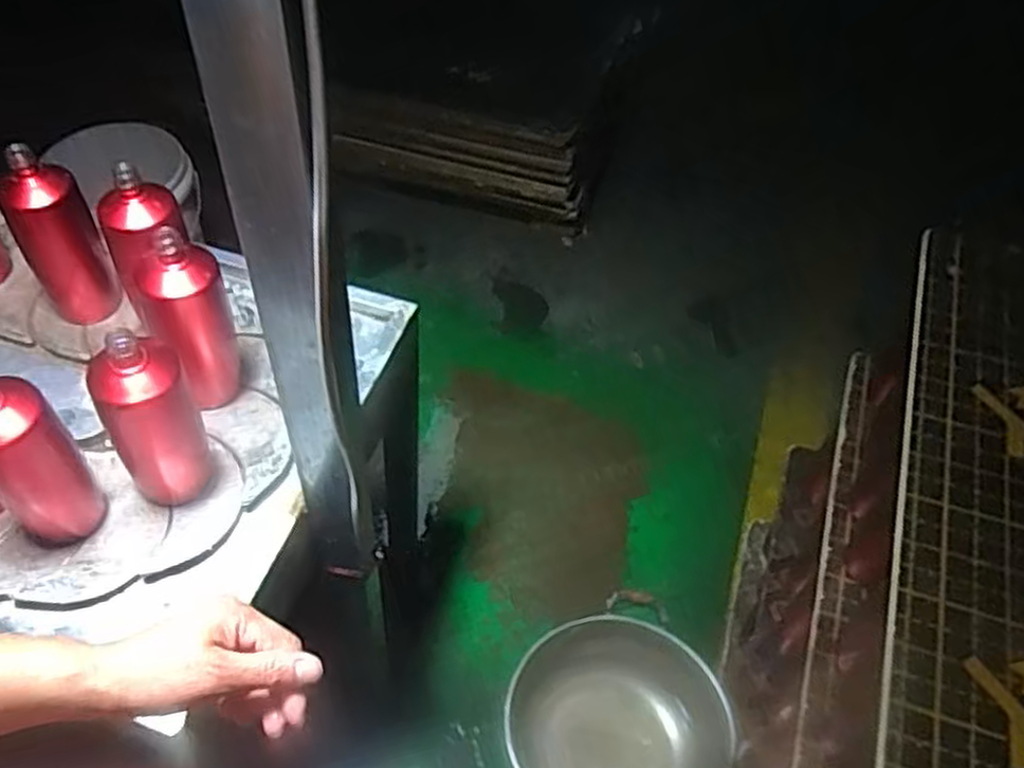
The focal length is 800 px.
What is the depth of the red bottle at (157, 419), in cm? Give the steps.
Opposite edges: (112, 333), (189, 504)
Actual size ≈ 17.7 cm
Apparent size = √((189 − 112)² + (504 − 333)²) = 188 px
Distance = focal length × actual size / apparent size = 800 × 17.7 / 188 = 75.3 cm
